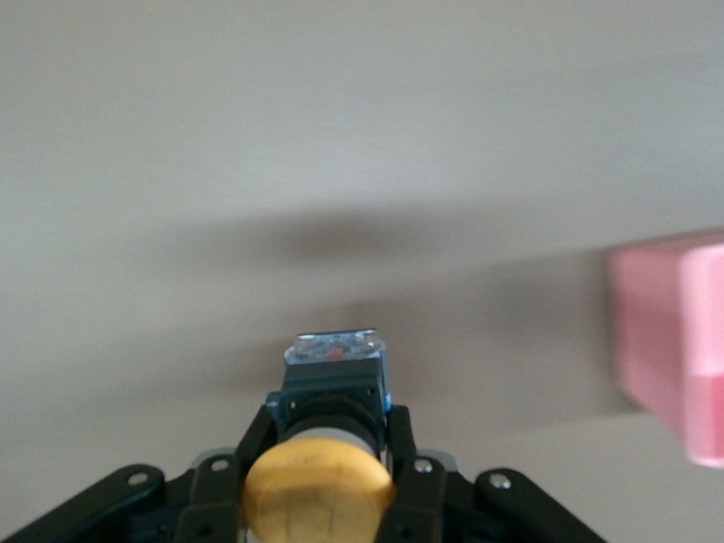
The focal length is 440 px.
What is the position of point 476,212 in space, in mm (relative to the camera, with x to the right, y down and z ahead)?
(67, -36, 260)

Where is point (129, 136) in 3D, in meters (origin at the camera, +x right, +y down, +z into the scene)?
(-0.132, -0.077, 0.244)

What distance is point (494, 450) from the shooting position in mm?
283

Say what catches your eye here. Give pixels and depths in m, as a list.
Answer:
- yellow button [319, 491]: 0.105 m

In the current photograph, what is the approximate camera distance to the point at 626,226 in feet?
0.875

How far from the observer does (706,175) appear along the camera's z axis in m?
0.264

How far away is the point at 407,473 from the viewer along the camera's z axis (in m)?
0.113

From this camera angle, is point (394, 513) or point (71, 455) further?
point (71, 455)

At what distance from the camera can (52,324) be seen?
25.7 centimetres

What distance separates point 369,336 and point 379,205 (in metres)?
0.102

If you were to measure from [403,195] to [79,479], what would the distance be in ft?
0.874

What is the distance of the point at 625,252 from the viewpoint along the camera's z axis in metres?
0.261

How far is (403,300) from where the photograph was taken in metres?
0.266

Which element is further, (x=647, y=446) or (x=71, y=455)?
(x=647, y=446)

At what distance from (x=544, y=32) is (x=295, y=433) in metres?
0.252

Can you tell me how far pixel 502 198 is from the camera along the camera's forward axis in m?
0.260

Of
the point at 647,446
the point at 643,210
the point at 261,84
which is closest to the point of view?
the point at 261,84
